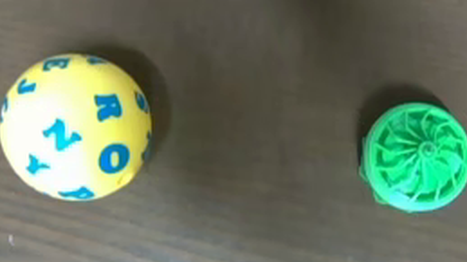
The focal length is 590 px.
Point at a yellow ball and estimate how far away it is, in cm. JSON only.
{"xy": [74, 109], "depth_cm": 23.7}
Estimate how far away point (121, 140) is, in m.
0.25
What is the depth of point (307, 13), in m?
0.31
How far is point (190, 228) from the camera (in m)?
0.29
